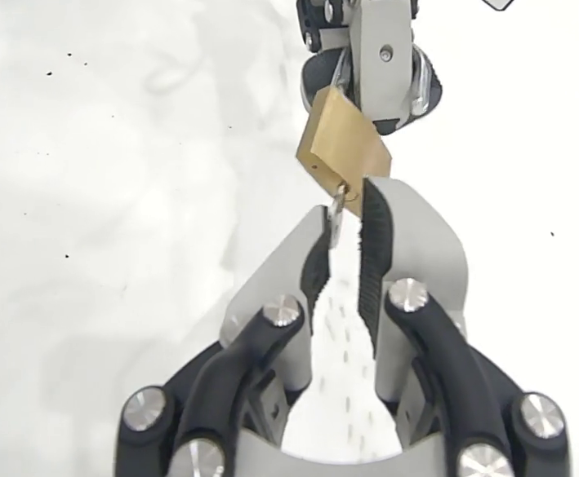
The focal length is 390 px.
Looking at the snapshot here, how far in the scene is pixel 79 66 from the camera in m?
0.286

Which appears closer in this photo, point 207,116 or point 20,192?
point 20,192

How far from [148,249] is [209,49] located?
16.9cm

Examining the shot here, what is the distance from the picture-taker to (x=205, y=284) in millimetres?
265

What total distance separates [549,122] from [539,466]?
1.335 feet

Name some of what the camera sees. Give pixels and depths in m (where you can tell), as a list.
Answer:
- brass padlock (340, 139): 0.135 m
- key (337, 213)

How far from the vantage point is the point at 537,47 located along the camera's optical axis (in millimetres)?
388

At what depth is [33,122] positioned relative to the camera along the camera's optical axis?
0.270 meters

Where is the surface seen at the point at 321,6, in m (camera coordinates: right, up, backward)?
(0.015, 0.103, -0.162)

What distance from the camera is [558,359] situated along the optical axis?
0.986 feet

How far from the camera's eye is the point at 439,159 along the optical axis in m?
0.324

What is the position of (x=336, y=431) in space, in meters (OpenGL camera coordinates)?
(0.032, -0.124, -0.255)

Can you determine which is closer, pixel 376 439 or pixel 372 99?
pixel 372 99

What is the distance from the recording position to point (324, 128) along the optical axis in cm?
13.1

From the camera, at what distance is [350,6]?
0.135 meters

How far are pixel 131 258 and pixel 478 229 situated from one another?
0.269m

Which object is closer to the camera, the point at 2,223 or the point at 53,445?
the point at 53,445

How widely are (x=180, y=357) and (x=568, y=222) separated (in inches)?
13.90
